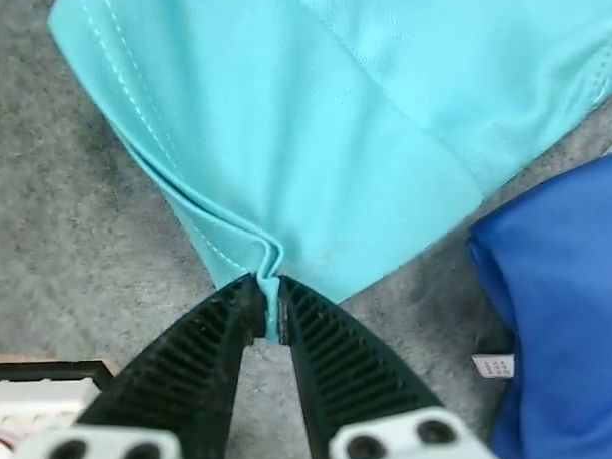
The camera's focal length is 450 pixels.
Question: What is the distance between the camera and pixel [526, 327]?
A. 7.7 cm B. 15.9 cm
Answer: B. 15.9 cm

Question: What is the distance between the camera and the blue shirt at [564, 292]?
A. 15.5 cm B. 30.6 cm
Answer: A. 15.5 cm

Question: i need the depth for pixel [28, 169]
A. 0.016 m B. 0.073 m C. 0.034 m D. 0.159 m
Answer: D. 0.159 m

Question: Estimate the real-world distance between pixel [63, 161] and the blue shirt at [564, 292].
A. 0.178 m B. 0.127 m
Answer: A. 0.178 m

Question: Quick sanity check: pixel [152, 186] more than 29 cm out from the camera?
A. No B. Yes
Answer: A. No

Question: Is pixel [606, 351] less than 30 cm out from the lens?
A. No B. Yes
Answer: B. Yes

